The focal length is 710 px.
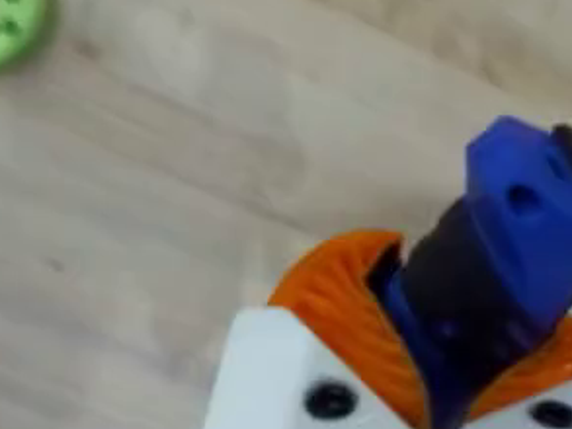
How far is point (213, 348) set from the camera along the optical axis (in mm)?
465

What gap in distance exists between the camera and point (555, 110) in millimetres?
454

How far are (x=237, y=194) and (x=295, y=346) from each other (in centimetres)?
31.5

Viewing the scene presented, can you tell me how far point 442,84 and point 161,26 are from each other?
0.592 ft

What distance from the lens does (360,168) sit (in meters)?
0.460

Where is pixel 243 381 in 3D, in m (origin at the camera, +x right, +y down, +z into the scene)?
(-0.008, 0.033, 0.146)

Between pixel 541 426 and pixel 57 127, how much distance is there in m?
0.399

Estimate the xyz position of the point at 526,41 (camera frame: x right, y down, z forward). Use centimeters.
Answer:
(15.8, -11.5, 45.5)

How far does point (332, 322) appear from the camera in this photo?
16.1cm

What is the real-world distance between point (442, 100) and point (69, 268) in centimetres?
25.5

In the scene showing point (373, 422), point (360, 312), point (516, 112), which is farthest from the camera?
point (516, 112)

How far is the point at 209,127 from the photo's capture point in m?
0.465

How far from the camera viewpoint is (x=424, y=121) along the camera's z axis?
458 millimetres

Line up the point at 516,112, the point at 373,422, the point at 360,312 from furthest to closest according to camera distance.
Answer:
the point at 516,112
the point at 360,312
the point at 373,422

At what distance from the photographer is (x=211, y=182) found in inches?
18.30

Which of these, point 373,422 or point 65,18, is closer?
point 373,422

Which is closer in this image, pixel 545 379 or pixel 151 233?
pixel 545 379

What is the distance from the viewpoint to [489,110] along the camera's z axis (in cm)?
45.6

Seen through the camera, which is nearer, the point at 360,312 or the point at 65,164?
the point at 360,312

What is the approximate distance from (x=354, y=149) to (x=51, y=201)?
187mm

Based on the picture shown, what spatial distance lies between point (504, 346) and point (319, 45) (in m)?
0.333

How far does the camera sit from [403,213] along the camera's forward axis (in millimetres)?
459

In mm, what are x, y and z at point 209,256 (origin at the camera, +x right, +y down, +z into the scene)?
(-46, 26, 465)
